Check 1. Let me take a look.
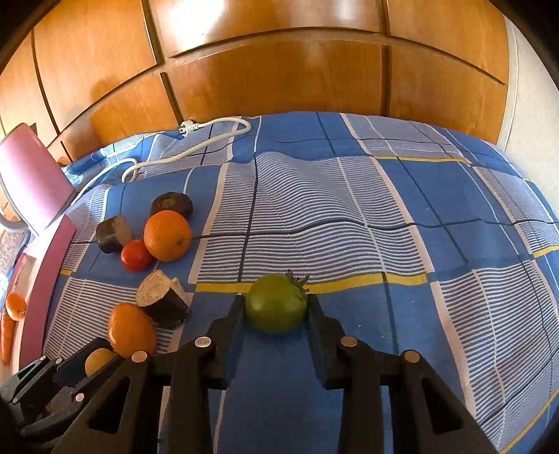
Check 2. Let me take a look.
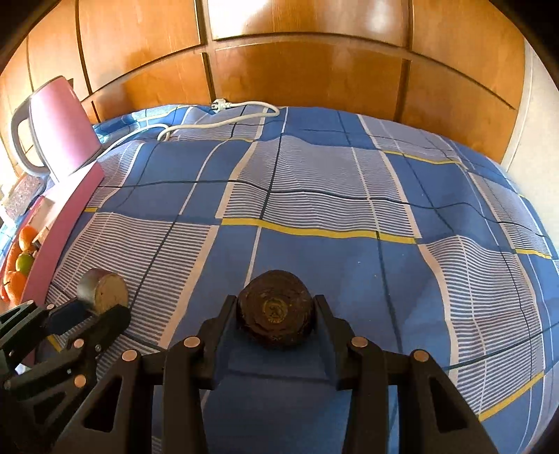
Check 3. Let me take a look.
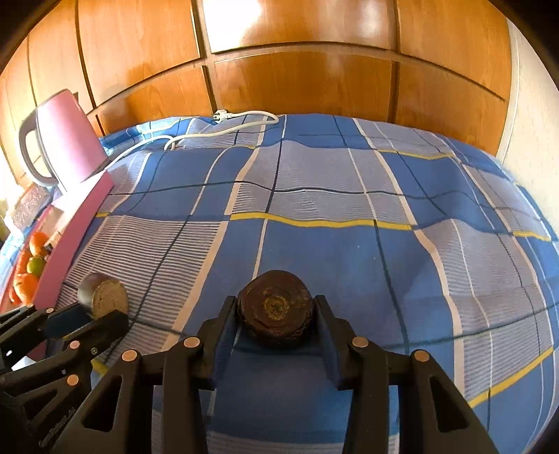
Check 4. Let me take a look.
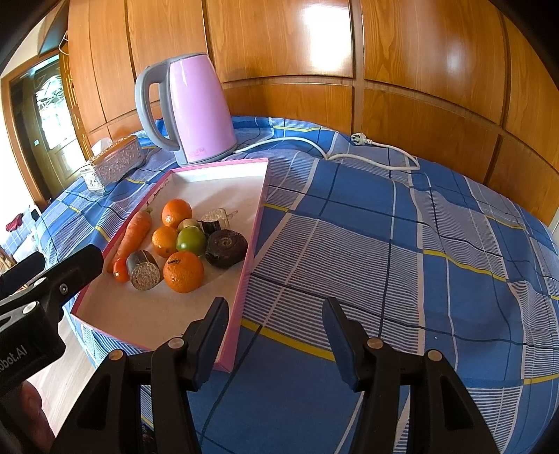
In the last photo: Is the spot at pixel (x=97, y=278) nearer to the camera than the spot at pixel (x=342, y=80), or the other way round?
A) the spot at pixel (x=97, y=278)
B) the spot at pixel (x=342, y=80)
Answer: A) the spot at pixel (x=97, y=278)
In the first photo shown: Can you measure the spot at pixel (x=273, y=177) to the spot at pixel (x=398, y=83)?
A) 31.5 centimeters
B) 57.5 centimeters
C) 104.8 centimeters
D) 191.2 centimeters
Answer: A) 31.5 centimeters
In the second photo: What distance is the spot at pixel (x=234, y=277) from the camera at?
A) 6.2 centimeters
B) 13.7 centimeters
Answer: B) 13.7 centimeters
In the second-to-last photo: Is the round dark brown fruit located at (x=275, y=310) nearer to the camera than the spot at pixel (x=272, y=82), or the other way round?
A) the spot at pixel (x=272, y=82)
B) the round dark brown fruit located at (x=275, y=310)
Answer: B) the round dark brown fruit located at (x=275, y=310)
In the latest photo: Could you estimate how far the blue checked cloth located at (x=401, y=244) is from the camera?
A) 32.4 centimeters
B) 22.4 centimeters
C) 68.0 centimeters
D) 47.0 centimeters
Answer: B) 22.4 centimeters
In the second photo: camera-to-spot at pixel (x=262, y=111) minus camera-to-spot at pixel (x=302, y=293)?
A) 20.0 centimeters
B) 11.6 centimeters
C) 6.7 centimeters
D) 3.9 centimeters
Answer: A) 20.0 centimeters
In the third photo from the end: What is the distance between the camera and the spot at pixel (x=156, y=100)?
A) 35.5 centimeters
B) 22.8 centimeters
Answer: A) 35.5 centimeters
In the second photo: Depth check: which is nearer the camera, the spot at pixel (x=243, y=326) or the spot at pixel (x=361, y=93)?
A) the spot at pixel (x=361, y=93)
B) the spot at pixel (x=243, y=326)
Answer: B) the spot at pixel (x=243, y=326)
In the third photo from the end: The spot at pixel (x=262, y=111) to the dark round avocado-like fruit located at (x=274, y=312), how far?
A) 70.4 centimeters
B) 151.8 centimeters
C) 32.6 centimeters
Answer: C) 32.6 centimeters
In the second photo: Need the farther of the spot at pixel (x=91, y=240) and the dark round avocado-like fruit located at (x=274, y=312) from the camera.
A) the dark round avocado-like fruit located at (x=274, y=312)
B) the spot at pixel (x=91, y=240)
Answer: B) the spot at pixel (x=91, y=240)
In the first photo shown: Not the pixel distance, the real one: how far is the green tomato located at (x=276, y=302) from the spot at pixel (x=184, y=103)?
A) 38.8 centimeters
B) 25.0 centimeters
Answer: A) 38.8 centimeters
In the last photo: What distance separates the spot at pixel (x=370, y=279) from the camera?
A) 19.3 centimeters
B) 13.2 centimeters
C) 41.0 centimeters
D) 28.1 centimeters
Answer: A) 19.3 centimeters
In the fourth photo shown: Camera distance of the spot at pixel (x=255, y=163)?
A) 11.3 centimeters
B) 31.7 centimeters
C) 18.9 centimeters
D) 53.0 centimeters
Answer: B) 31.7 centimeters
